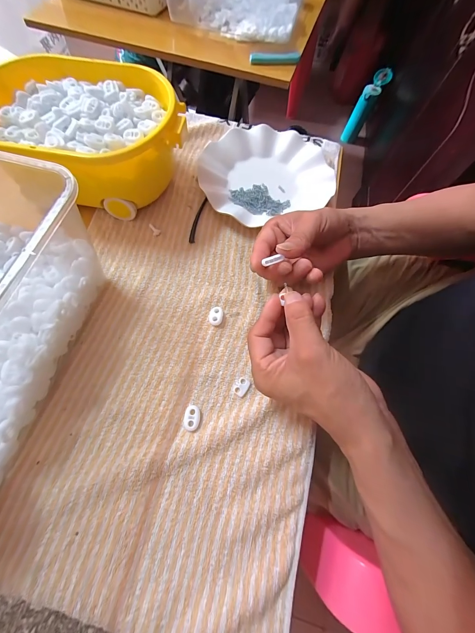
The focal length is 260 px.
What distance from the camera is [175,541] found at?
0.24 meters

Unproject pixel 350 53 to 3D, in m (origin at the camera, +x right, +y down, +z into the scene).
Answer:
(0.482, -1.140, 1.058)

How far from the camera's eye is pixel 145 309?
29.6 centimetres

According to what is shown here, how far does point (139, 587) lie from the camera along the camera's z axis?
22.8 cm

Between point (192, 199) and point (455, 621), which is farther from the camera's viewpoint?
point (192, 199)

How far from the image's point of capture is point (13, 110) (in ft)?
0.86

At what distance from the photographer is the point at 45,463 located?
244mm

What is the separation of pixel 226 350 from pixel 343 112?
1528mm

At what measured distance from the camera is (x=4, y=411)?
8.43 inches

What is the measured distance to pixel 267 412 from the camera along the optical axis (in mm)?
273

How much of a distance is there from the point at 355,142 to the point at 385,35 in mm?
382

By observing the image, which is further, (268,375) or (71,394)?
(71,394)

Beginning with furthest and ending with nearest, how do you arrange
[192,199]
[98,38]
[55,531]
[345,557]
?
[98,38] > [192,199] > [345,557] > [55,531]

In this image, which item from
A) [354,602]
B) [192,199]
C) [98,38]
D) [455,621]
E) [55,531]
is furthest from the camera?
[98,38]

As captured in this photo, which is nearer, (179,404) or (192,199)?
(179,404)

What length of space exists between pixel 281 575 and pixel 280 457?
3.19 inches

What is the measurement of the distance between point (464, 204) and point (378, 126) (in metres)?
1.14

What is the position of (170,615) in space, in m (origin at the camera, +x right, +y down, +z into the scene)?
(-0.055, 0.230, 0.227)

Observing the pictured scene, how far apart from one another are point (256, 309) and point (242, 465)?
0.15m

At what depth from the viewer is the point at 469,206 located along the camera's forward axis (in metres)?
0.32

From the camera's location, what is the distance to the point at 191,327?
0.30 meters

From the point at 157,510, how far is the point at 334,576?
0.17 meters

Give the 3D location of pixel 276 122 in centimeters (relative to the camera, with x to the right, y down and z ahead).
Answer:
(18.9, -98.6, 123.9)
